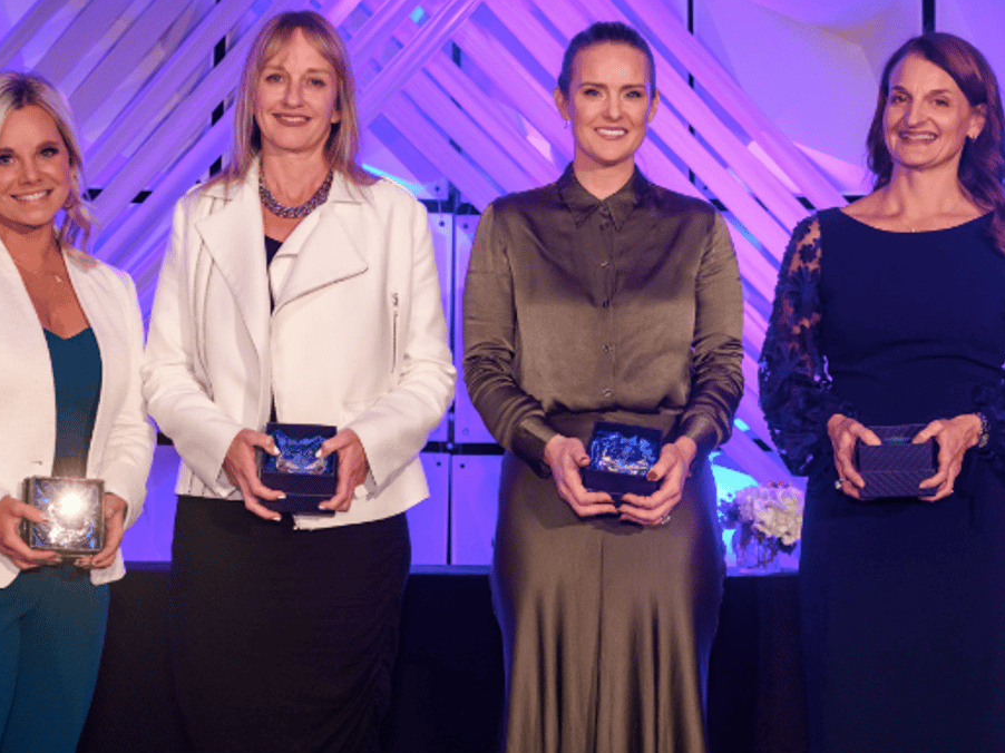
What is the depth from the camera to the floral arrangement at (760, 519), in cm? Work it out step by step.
Edges: (760, 485), (760, 567)
Real size across the line of sight ≈ 20.9 cm
Size in the image = 567 - 485 = 82 px
Focal length ≈ 1280 px
Distance = focal length × real size / size in the image = 1280 × 20.9 / 82 = 326.2 cm
